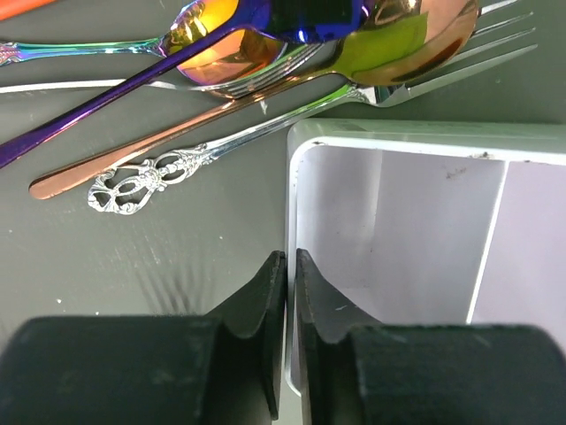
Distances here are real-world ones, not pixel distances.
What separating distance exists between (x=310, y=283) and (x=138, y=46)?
0.12 meters

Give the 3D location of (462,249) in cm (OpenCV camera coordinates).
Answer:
(8.4, 1.7, 16.5)

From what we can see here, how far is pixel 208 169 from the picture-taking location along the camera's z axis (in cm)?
16.8

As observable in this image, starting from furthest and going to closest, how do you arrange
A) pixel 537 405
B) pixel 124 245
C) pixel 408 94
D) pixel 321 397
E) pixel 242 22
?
pixel 124 245 → pixel 408 94 → pixel 242 22 → pixel 321 397 → pixel 537 405

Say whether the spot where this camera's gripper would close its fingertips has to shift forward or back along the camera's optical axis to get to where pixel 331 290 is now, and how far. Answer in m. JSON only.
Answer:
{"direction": "back", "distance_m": 0.051}

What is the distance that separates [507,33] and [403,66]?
5.0cm

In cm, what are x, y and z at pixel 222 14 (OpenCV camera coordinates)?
(-2.6, -7.8, 13.4)

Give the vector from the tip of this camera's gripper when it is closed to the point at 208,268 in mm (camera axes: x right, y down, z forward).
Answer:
(-44, 11, 38)

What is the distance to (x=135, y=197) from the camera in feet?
0.56

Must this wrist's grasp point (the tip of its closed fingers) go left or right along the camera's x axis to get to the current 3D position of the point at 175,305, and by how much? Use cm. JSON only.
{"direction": "left", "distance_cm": 6.4}

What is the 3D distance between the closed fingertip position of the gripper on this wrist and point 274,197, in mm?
38

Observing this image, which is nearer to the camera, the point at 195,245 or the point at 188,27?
the point at 188,27

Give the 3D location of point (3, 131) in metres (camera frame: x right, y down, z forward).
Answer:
(-0.131, -0.038, 0.158)

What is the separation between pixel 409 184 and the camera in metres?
0.17

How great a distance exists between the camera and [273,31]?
135 mm

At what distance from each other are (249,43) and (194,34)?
0.078ft

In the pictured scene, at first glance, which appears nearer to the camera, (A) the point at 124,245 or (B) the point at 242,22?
(B) the point at 242,22

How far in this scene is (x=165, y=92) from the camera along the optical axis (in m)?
0.15

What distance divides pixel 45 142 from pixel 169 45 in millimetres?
76

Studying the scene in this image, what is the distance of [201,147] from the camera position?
0.537 feet

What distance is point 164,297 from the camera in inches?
7.58

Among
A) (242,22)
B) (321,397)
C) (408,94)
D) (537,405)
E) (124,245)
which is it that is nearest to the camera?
(537,405)

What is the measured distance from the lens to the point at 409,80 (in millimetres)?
152

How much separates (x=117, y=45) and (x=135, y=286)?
0.12 metres

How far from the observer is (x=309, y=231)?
189 millimetres

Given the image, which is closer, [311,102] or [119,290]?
[311,102]
